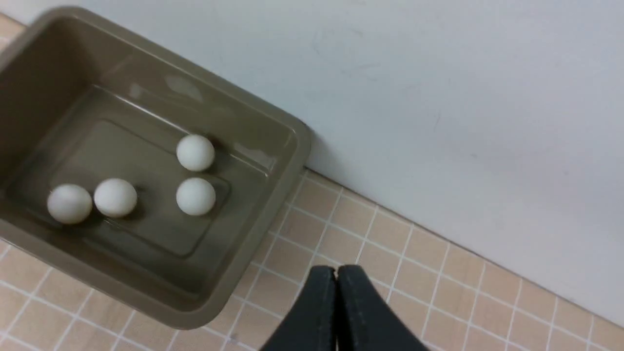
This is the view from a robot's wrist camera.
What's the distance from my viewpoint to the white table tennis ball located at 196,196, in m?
0.444m
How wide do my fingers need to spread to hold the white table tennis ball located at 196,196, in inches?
1.5in
